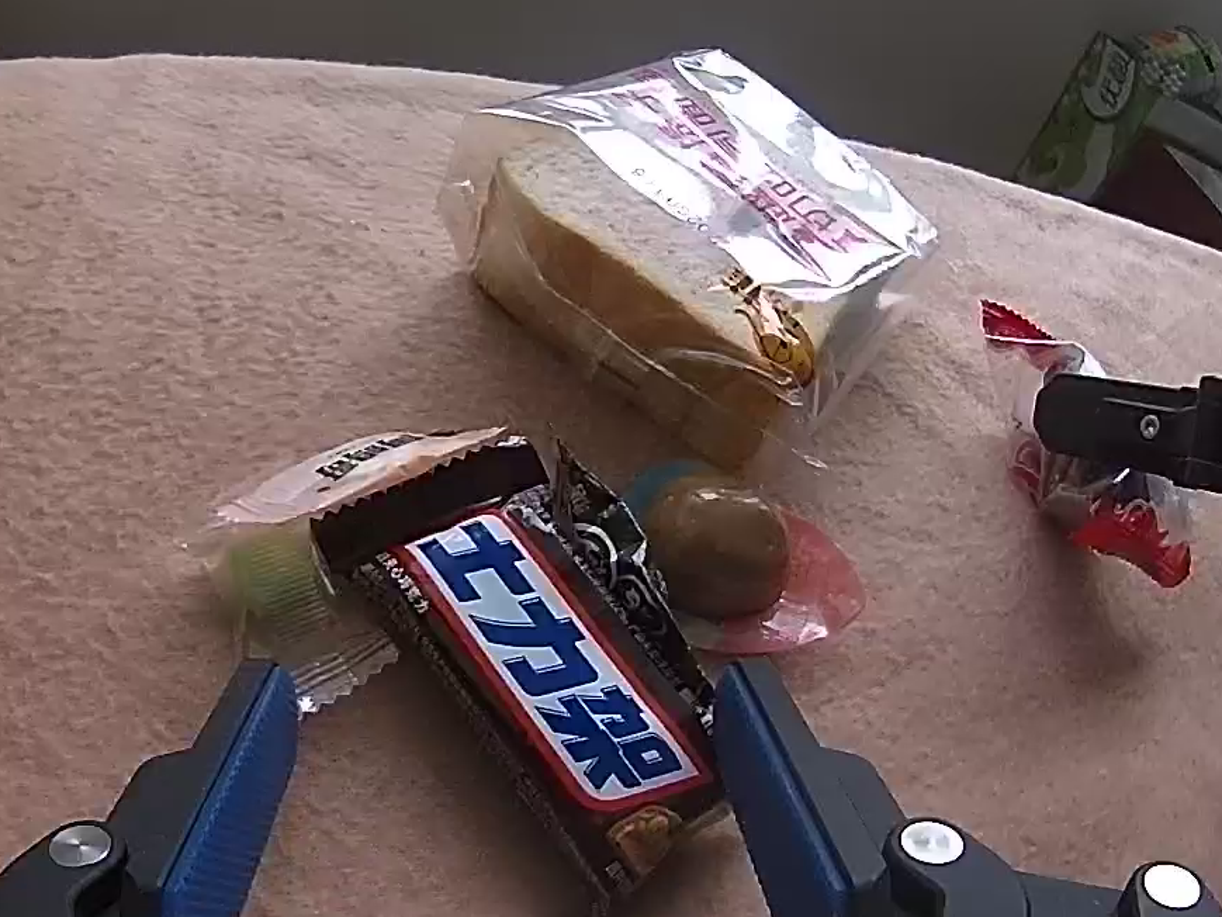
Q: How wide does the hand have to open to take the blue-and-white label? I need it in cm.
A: 1.7 cm
